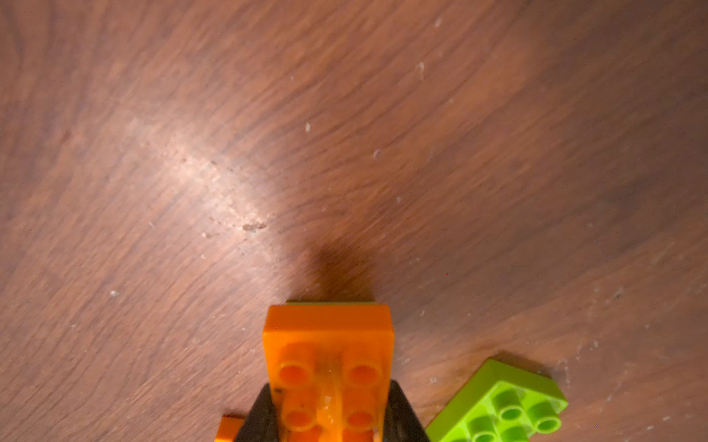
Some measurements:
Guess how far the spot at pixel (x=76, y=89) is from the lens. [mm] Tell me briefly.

72 mm or so.

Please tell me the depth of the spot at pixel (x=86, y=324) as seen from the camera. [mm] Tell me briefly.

Roughly 103 mm from the viewpoint.

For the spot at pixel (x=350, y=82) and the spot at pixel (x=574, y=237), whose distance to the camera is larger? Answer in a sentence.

I think the spot at pixel (x=574, y=237).

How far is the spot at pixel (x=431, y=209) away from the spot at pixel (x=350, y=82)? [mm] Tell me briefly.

Roughly 40 mm.

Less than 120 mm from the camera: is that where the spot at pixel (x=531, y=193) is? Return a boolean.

true

